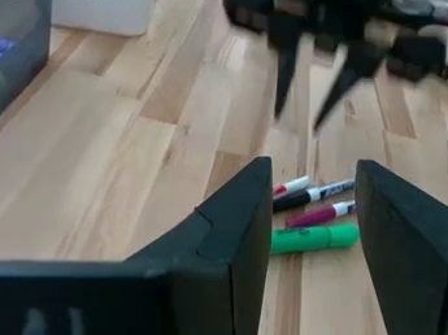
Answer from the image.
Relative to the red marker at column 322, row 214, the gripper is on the left.
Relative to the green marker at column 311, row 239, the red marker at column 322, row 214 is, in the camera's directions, 12 mm to the right, 13 mm up and 28 mm forward.
